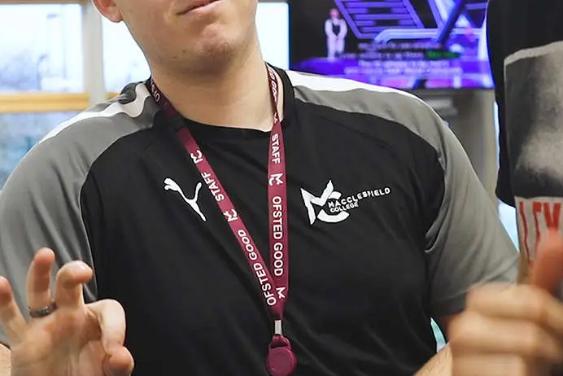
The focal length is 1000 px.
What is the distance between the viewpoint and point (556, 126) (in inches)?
40.9

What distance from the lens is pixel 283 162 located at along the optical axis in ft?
5.58

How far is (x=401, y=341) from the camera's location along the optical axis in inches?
65.1

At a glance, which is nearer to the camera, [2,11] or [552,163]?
[552,163]

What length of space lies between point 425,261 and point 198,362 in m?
0.43

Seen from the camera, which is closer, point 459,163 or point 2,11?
point 459,163

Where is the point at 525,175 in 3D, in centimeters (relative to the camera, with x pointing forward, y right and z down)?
(111, 27, -1)

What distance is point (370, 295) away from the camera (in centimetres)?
161

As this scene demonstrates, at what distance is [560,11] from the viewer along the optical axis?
1.06 metres

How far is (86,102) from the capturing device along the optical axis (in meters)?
6.38

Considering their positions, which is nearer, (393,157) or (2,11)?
(393,157)

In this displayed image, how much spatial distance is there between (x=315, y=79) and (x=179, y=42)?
0.33 meters

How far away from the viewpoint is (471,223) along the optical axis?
1.72 meters

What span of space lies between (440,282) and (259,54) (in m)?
0.51

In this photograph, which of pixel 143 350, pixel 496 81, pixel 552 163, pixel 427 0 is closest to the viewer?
pixel 552 163

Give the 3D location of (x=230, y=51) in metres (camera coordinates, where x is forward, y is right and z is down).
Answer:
(1.67, -0.09, -0.23)

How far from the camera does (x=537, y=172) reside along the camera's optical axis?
1078mm

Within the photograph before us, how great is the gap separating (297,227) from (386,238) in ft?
0.49

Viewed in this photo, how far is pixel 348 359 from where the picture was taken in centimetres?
159

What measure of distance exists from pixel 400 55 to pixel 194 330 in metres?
4.77

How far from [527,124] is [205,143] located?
73 cm

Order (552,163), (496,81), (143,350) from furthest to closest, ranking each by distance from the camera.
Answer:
1. (143,350)
2. (496,81)
3. (552,163)

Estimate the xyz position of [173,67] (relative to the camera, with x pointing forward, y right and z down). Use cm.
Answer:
(170, -18, -20)
